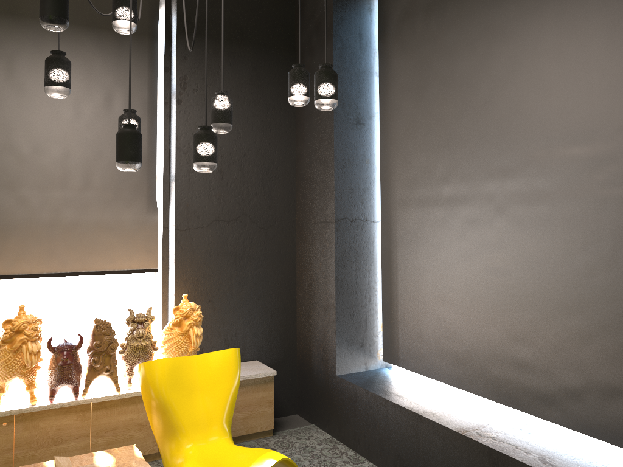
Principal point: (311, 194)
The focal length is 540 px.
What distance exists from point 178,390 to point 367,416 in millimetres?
1415

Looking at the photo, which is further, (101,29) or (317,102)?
(317,102)

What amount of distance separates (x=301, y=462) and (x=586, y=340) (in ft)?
6.98

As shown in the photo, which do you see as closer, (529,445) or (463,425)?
(529,445)

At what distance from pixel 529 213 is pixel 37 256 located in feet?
11.5

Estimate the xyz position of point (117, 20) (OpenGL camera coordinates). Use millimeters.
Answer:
(-8085, 7244, -22451)

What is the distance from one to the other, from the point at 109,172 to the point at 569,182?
11.1 feet

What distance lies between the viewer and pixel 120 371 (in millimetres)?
4191

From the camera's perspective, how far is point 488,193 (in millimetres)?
3463

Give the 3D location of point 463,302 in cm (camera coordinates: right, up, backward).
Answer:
(103, -73, -364)

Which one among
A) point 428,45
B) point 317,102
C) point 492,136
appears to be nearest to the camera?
point 492,136

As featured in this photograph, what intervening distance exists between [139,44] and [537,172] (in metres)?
3.31

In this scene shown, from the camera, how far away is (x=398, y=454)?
139 inches

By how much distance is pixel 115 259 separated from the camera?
4358mm

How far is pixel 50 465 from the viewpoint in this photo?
3.11 meters

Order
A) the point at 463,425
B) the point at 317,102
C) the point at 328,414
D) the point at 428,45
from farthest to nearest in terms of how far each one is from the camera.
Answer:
the point at 317,102 > the point at 328,414 > the point at 428,45 > the point at 463,425

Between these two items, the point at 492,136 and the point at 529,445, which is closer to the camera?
the point at 529,445

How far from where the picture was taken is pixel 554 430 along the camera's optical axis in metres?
3.08

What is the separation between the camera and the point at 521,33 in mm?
3268

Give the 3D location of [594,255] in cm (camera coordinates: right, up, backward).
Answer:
(148, -32, -282)

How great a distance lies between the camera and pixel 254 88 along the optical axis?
15.7 feet

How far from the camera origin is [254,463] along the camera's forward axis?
2.93 m

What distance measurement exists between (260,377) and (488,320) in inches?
71.8
